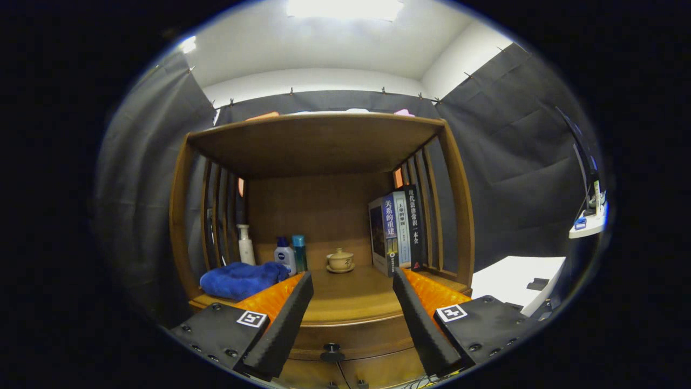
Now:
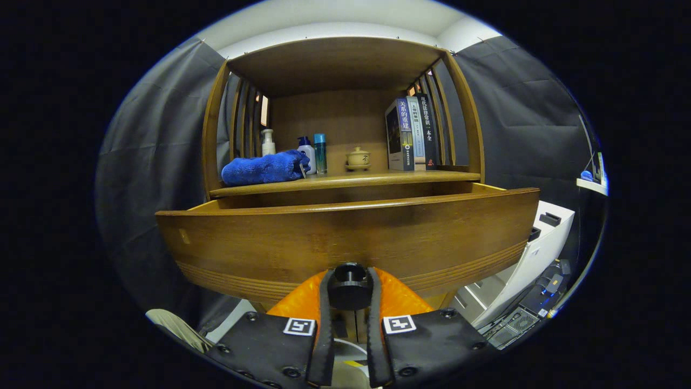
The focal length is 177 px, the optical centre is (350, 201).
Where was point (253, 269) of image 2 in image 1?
out of view
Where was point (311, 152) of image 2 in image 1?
[290, 254]
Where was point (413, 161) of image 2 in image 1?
[398, 268]
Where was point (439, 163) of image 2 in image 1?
[426, 265]
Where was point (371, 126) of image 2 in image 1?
[353, 219]
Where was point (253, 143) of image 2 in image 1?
[229, 239]
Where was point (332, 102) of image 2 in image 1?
[311, 190]
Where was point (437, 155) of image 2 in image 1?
[423, 256]
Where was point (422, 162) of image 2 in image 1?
[407, 267]
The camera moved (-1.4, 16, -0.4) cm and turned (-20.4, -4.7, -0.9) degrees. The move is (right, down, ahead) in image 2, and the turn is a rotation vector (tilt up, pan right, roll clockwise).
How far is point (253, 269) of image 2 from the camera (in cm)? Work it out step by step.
Same point in image 1: out of view, so can't triangulate
Depth by eye ≈ 14.6 cm
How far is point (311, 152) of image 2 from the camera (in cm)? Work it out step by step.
Same point in image 1: (290, 254)
Lens distortion: too large to triangulate
Depth by eye ≈ 49.9 cm
